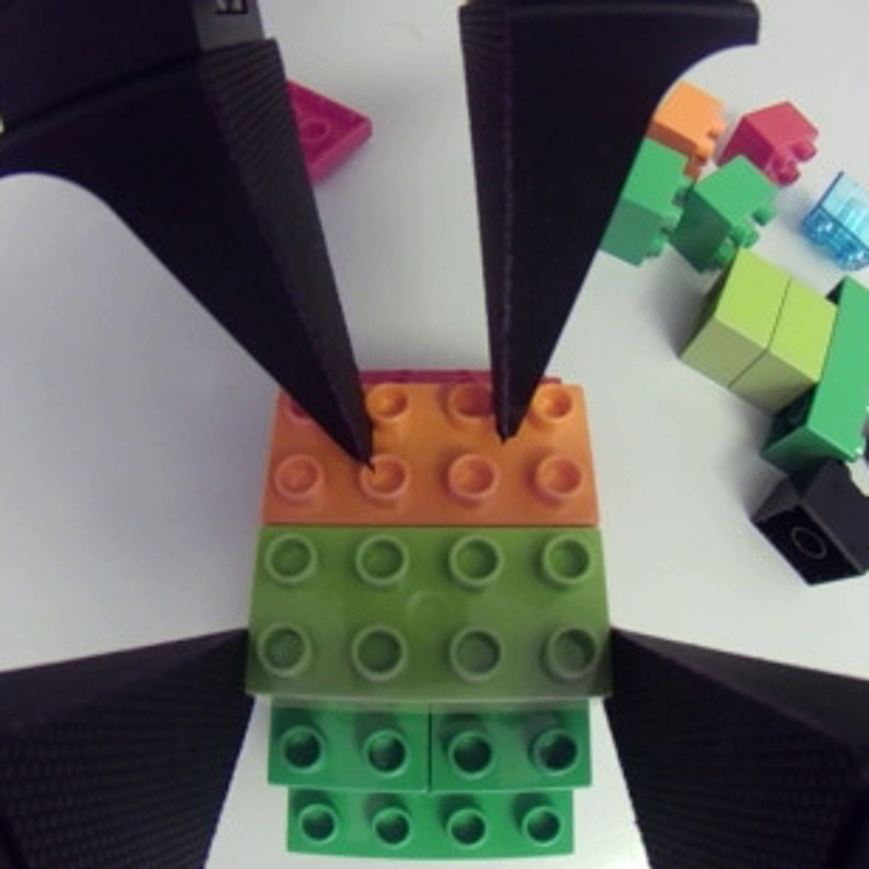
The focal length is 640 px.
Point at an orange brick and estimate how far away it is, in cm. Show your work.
Location: (447, 478)
Edges: (272, 450), (588, 453)
Span in pixels = √((588 − 272)² + (453 − 450)²) = 316 px
Actual span ≈ 6.4 cm
Depth = focal length × actual span / span in pixels = 640 × 6.4 / 316 = 13.0 cm
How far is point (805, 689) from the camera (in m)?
0.064
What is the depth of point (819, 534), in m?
0.162
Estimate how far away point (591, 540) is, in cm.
12.2
